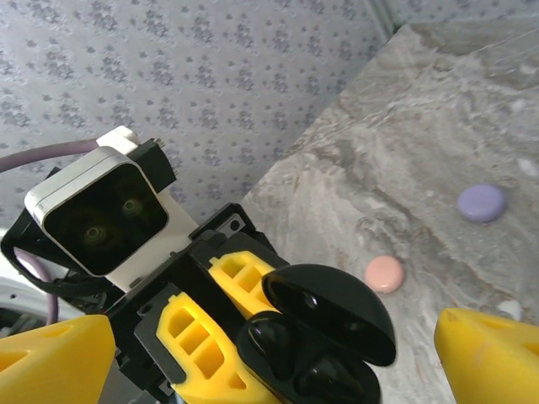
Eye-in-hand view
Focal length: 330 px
Q: Shifting my gaze from the pink disc at (384, 273) to the small lilac disc at (482, 204) in this shot, do my eyes move right or left?
A: right
Q: Cutting the photo along a vertical line between the pink disc at (384, 273) and the small lilac disc at (482, 204), which half, right or left, would the pink disc at (384, 273) end up in?
A: left
